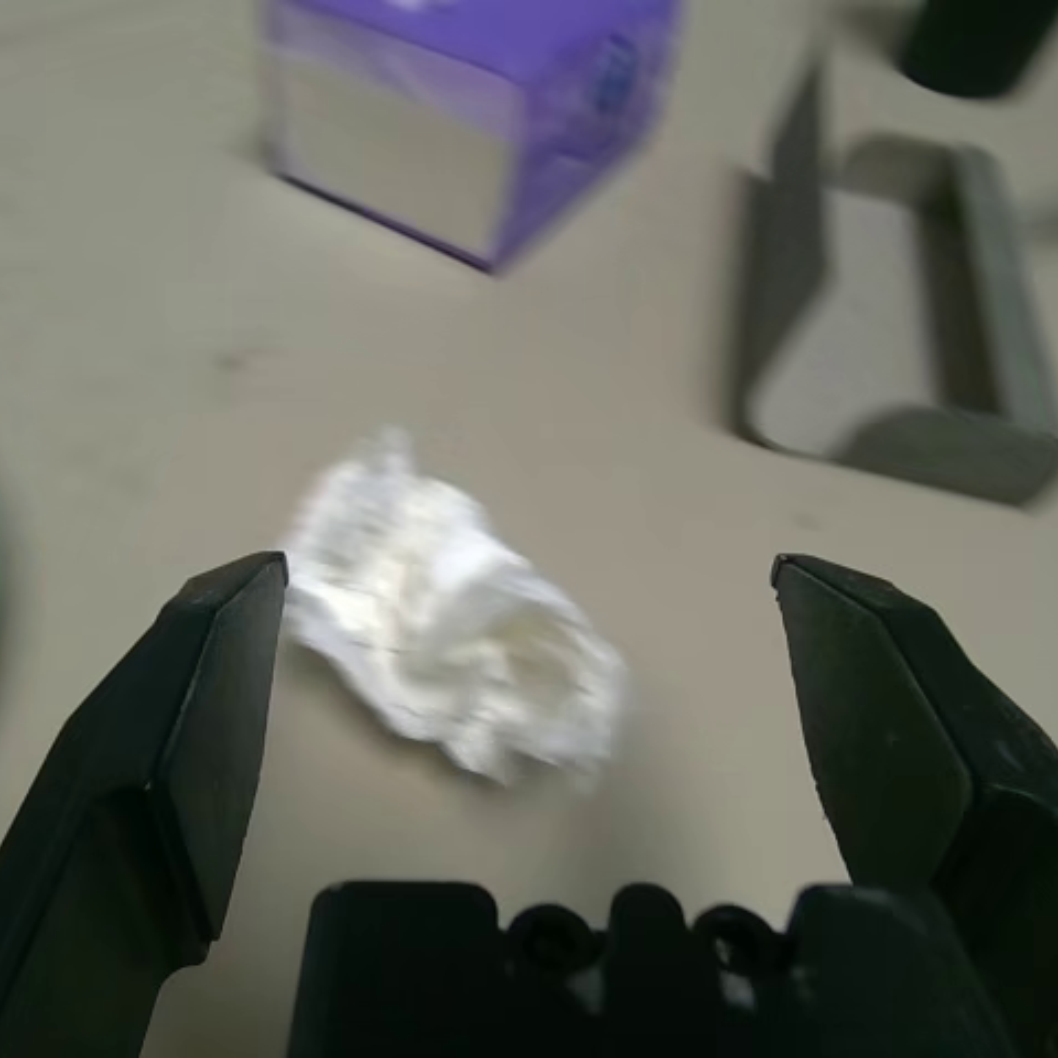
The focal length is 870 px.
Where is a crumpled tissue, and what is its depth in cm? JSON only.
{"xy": [459, 629], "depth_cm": 16.7}
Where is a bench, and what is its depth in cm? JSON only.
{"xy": [98, 289], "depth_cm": 26.6}
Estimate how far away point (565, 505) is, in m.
0.225
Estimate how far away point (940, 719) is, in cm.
8.3
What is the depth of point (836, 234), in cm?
31.1
